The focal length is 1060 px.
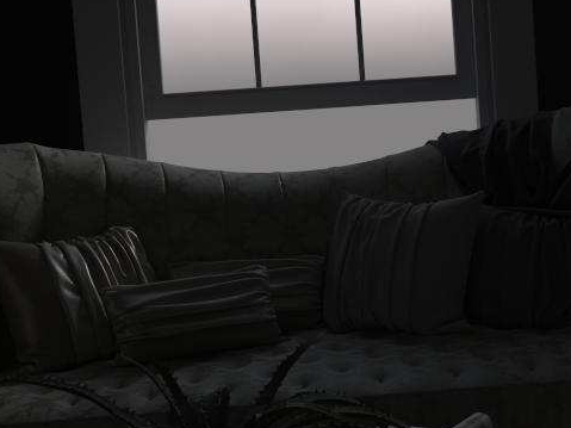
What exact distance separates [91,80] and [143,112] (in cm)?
24

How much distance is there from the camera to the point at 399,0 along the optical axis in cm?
431

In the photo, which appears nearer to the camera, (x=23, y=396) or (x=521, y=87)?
(x=23, y=396)

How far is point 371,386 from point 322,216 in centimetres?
100

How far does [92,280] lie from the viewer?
3427 mm

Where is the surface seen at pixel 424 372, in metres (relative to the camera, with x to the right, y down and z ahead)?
(0.38, 0.44, 2.91)

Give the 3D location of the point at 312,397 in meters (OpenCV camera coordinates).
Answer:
(0.03, 0.22, 1.29)

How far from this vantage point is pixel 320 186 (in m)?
3.83

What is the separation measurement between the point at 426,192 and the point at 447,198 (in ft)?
0.26

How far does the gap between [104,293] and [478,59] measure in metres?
1.84

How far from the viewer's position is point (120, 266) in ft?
11.6

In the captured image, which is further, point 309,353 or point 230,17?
point 230,17

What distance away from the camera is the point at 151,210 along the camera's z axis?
376 centimetres

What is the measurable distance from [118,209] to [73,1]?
100cm

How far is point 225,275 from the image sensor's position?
3.44 metres

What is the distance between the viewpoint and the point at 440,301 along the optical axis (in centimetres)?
333

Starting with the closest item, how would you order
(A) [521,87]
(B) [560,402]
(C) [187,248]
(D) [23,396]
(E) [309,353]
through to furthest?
(B) [560,402]
(D) [23,396]
(E) [309,353]
(C) [187,248]
(A) [521,87]

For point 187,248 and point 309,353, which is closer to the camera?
point 309,353

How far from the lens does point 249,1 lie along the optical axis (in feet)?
14.2

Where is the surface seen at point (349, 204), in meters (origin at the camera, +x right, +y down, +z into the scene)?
(0.22, -0.03, 3.62)

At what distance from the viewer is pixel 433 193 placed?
371 cm

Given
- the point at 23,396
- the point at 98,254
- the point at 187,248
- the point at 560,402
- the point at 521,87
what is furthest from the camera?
the point at 521,87

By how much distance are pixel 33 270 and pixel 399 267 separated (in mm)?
1146
